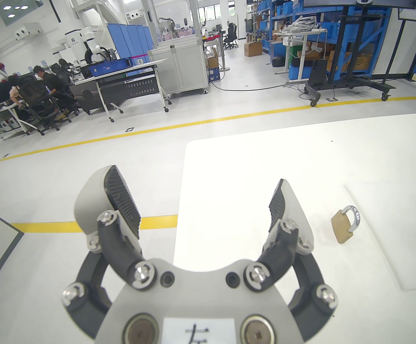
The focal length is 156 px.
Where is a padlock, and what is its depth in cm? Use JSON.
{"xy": [345, 224], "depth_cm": 23.0}
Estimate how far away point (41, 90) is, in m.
2.436
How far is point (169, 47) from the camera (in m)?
2.349
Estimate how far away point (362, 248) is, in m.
0.228
